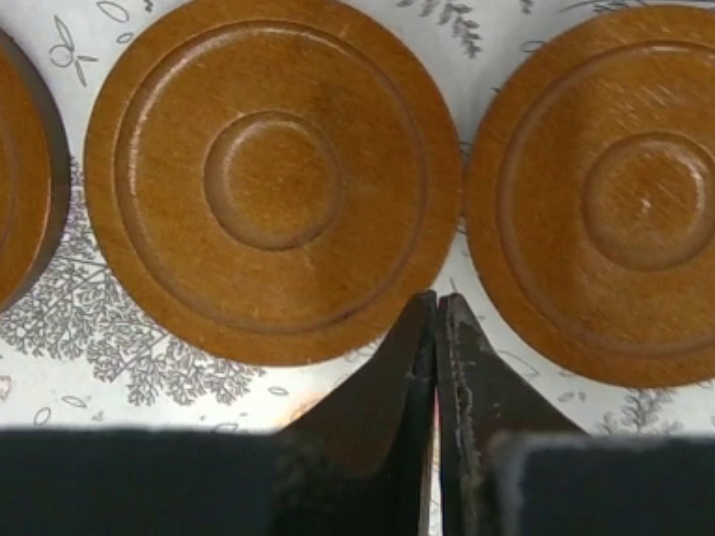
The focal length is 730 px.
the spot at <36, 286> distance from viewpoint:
24.0cm.
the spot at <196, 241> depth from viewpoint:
22.1cm.
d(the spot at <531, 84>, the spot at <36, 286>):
16.4cm.
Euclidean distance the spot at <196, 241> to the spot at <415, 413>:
14.4cm.
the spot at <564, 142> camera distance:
19.9cm.
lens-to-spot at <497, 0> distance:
20.1cm.
